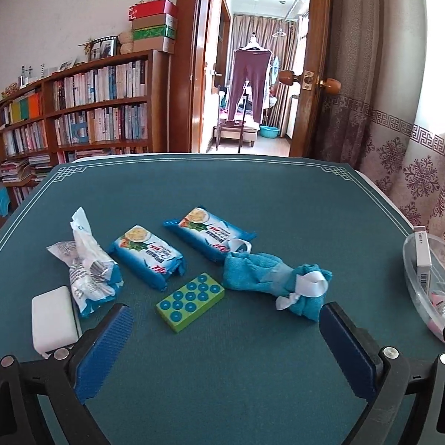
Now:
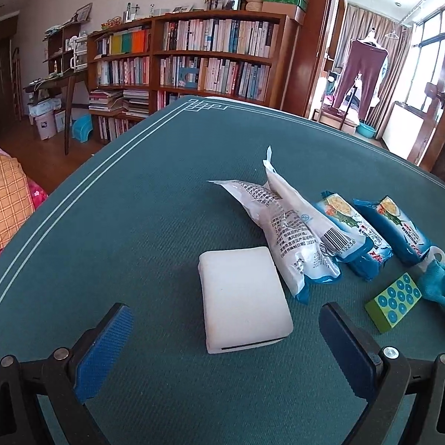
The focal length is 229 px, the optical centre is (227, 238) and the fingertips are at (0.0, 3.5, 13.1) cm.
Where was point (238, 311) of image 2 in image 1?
[46, 327]
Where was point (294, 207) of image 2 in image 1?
[78, 254]
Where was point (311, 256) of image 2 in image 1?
[85, 285]
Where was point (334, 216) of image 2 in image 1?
[125, 247]
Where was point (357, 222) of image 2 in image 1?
[147, 244]
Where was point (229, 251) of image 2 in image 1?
[45, 293]
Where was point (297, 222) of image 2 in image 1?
[78, 264]
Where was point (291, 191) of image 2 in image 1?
[81, 242]
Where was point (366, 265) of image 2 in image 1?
[151, 278]
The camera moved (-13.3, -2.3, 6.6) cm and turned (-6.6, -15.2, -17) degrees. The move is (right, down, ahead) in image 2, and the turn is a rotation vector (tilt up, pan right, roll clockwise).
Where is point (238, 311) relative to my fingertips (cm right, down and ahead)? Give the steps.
Match in image 1: (46, 327)
Lens distortion: too large to triangulate
Estimated depth ≈ 11.5 cm
Right of the camera = (x − centre x) × depth / focal length = (238 − 227) × 11.5 / 229 = 0.6 cm
Down from the camera = (y − centre y) × depth / focal length = (311 − 238) × 11.5 / 229 = 3.7 cm
Offset = (right, down, depth) − fingertips = (0.6, 3.7, 11.5) − (0.0, 3.5, 13.1) = (0.6, 0.2, -1.6) cm
Would closing now pinch that exact spot? yes
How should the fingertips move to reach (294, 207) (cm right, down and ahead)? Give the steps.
Match in image 1: (78, 254)
Lens distortion: too large to triangulate
Estimated depth ≈ 15.5 cm
Right of the camera ≈ 4.7 cm
Down from the camera ≈ -2.2 cm
Offset = (right, down, depth) − fingertips = (4.7, -2.2, 15.5) − (0.0, 3.5, 13.1) = (4.7, -5.7, 2.4) cm
Would closing now pinch that exact spot? no
